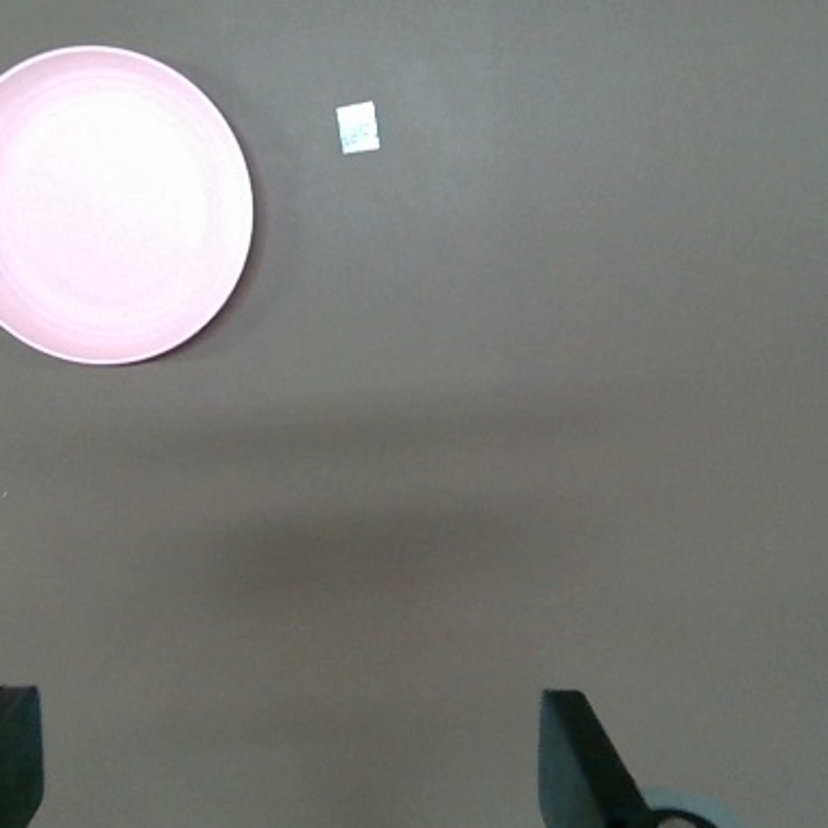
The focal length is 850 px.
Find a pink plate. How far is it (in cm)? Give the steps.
Location: (96, 205)
Edges: (98, 46), (98, 364)
Span in the image = 364 - 46 = 318 px
Real span ≈ 19.9 cm
Depth = focal length · real span / span in the image = 850 · 19.9 / 318 = 53.2 cm
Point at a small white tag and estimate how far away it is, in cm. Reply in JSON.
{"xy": [360, 127], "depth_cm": 54.7}
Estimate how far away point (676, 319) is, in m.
0.565
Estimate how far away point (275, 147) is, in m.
0.549
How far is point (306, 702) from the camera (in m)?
0.613
